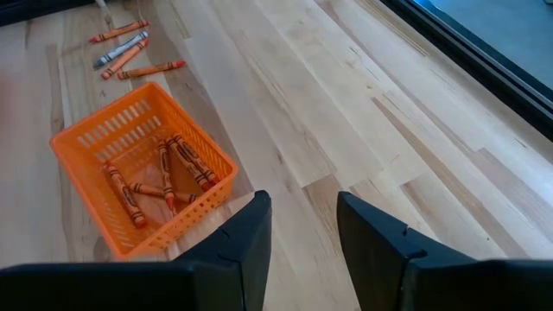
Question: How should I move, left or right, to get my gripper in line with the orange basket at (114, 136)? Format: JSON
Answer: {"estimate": "left"}

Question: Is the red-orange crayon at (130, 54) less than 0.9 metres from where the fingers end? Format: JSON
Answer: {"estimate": true}

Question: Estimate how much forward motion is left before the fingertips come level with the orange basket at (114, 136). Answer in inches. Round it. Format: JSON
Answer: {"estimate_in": 7}

